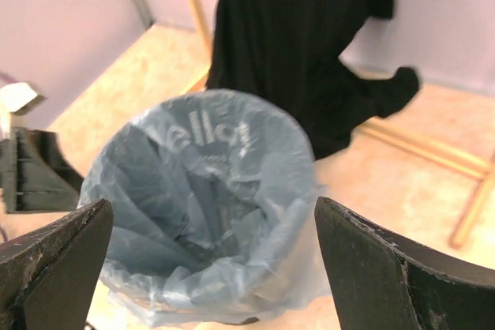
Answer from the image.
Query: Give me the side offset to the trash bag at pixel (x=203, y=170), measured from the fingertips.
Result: 2.2 cm left
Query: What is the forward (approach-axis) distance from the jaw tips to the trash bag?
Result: 21.2 cm
